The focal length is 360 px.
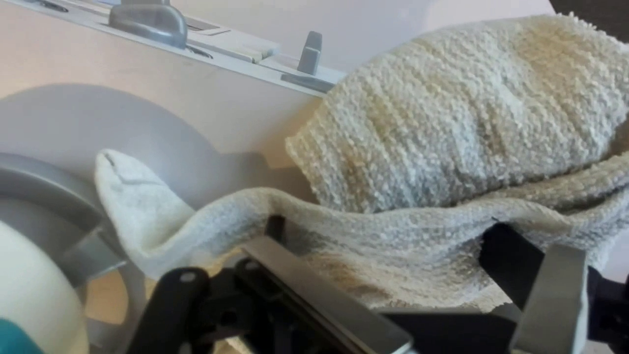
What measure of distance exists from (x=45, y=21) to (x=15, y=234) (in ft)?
0.253

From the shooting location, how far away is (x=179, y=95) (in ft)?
0.457

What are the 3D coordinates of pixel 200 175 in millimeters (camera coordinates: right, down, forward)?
(-49, -1, 152)

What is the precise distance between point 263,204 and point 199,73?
0.055m

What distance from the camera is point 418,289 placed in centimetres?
14.7

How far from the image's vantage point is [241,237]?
13.9cm

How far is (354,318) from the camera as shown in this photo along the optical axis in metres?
0.081

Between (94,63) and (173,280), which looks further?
(94,63)

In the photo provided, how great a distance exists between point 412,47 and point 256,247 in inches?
3.73

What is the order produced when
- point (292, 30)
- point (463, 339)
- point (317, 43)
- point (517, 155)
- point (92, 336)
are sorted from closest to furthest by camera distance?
point (463, 339) → point (517, 155) → point (92, 336) → point (317, 43) → point (292, 30)

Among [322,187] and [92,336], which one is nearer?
[322,187]

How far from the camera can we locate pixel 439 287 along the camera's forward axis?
146mm

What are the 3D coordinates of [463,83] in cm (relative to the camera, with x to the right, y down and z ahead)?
(5.2, -3.4, 12.8)

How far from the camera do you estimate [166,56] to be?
0.440 feet

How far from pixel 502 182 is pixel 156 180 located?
135mm

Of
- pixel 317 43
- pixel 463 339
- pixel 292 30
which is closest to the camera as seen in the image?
pixel 463 339

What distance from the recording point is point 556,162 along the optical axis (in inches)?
4.96

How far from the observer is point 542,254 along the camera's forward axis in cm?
12.7

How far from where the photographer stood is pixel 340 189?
0.425ft

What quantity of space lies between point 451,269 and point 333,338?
0.261 ft

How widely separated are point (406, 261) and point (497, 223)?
0.036 m

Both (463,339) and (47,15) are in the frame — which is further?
(47,15)

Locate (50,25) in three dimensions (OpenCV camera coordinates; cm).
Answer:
(-9.6, -5.5, 13.0)
